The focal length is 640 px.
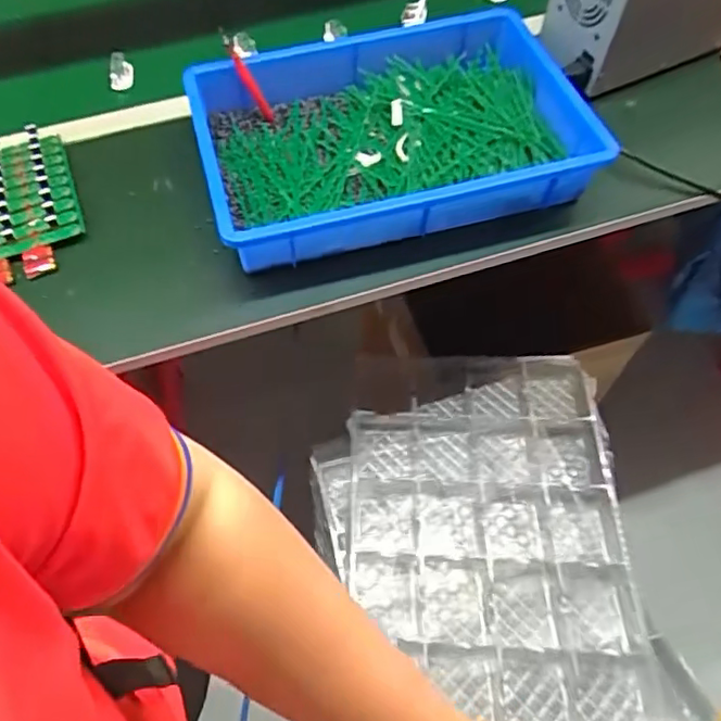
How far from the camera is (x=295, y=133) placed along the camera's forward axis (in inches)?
31.37

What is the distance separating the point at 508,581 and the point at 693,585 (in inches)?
28.41

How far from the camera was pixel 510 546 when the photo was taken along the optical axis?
2.527 feet

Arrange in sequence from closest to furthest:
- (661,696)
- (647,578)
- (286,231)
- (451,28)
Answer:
(286,231) < (661,696) < (451,28) < (647,578)

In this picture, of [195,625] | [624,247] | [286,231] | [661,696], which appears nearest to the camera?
[195,625]

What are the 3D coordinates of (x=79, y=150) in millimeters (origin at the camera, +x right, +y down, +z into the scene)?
(-364, -272, 794)

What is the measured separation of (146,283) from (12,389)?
53.6cm

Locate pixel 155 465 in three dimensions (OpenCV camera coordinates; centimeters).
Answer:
(-9.1, 4.6, 28.2)

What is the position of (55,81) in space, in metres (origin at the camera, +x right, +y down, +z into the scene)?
(-0.444, -0.406, 0.888)

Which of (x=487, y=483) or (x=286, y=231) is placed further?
(x=487, y=483)

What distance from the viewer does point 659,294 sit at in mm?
1193

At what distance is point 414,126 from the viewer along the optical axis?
0.760m

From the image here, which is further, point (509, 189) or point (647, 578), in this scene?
point (647, 578)

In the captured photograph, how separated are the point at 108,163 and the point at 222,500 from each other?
60.3 cm

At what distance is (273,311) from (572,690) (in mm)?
498

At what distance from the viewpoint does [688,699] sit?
0.735m

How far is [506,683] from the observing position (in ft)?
2.213

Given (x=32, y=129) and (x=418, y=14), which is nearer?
(x=32, y=129)

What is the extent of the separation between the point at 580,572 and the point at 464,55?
650 millimetres

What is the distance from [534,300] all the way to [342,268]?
0.644 metres

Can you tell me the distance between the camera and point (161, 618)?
0.328 m

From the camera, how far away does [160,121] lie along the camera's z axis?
81.4 cm

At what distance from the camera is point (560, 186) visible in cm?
71.1
